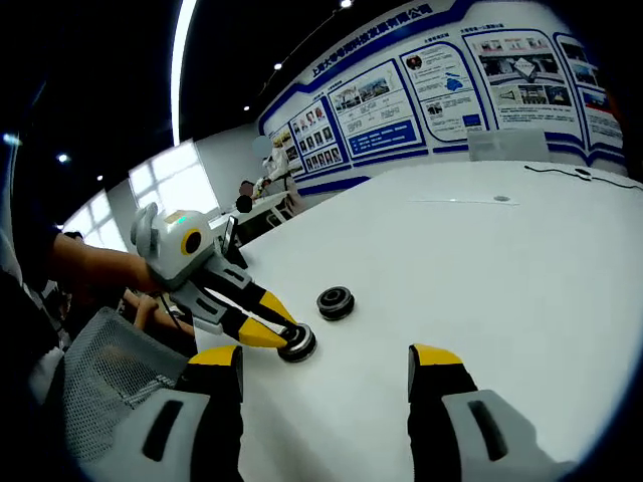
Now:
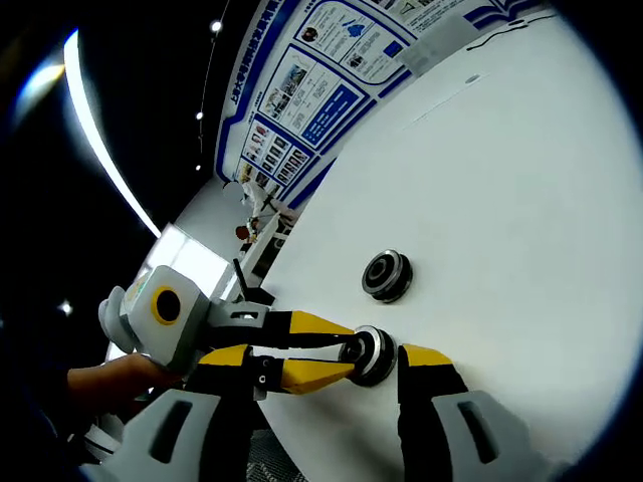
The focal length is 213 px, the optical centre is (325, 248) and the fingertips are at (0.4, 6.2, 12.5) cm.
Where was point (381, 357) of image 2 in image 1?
[302, 347]
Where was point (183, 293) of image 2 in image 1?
[204, 238]
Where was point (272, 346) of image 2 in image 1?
[240, 305]
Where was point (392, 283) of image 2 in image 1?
[335, 309]
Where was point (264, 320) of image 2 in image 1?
[246, 286]
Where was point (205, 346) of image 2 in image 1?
[196, 281]
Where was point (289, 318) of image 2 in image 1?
[263, 294]
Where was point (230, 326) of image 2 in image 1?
[220, 276]
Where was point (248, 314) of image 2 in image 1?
[236, 276]
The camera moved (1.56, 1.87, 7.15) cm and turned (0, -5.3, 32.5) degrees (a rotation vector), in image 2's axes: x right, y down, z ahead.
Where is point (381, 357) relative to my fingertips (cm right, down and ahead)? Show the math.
Same point in image 1: (302, 347)
Lens distortion: too large to triangulate
Depth ≈ 11.9 cm
Right of the camera ≈ 3.5 cm
Down from the camera ≈ 6.9 cm
From the fingertips = (right, down, depth) - fingertips = (3.5, 6.9, 11.9) - (0.4, 6.2, 12.5) = (3.1, 0.7, -0.6) cm
Between the fingers? maybe
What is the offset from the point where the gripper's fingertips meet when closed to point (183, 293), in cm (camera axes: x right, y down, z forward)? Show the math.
Same point in image 1: (204, 238)
Lens distortion: too large to triangulate
Depth ≈ 13.3 cm
Right of the camera ≈ -10.8 cm
Down from the camera ≈ 3.4 cm
From the fingertips = (right, down, depth) - fingertips = (-10.8, 3.4, 13.3) - (0.4, 6.2, 12.5) = (-11.2, -2.8, 0.8) cm
Between the fingers? no
